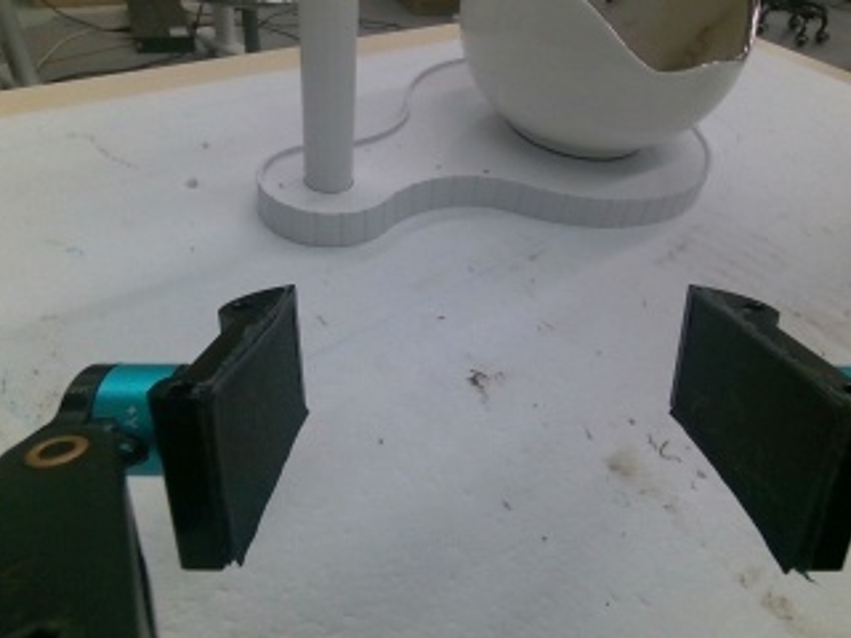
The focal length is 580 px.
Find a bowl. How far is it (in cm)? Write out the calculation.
Position in the image: (602, 73)
Edges: (474, 79), (735, 79)
Size in pixels = 735 - 474 = 261 px
True size ~ 11.5 cm
Distance = focal length * true size / size in pixels = 580 * 11.5 / 261 = 25.6 cm
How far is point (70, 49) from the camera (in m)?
1.77
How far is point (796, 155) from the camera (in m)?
0.36
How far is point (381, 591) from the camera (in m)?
0.14
